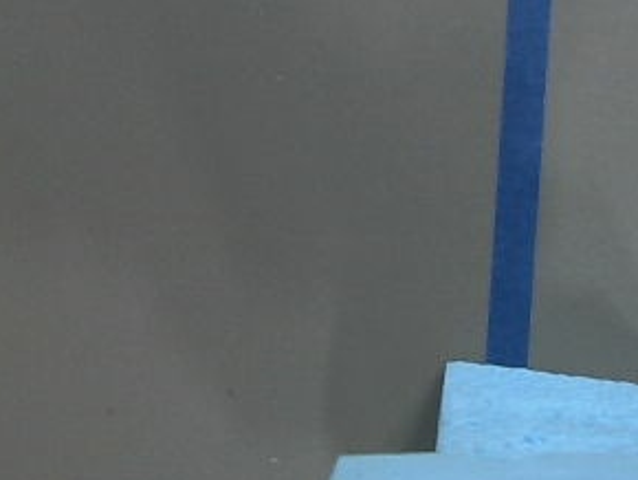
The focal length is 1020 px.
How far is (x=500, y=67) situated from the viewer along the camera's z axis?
23.1 cm

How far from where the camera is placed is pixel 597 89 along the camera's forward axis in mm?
228

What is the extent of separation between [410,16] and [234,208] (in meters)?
0.061

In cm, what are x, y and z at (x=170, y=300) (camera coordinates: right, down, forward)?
(-3.5, 1.4, 25.3)

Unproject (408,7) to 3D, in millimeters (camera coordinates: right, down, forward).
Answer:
(20, -53, 232)

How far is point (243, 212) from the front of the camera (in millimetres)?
246

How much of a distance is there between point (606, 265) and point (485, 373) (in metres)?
0.038

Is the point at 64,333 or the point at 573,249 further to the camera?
the point at 64,333

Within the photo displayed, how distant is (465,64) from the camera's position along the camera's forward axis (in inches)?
9.13

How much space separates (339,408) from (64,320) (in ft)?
0.225

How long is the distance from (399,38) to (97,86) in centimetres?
7.1

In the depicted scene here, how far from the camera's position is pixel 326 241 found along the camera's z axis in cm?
24.4

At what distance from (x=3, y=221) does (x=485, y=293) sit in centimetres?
11.5

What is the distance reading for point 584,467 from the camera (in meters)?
0.134

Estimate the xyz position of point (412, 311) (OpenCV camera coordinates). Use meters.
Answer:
(0.022, 0.017, 0.244)

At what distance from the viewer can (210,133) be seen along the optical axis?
0.244m

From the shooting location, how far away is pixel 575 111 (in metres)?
0.230

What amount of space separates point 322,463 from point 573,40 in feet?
0.384

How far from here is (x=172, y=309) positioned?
0.830 feet

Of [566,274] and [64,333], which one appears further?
[64,333]
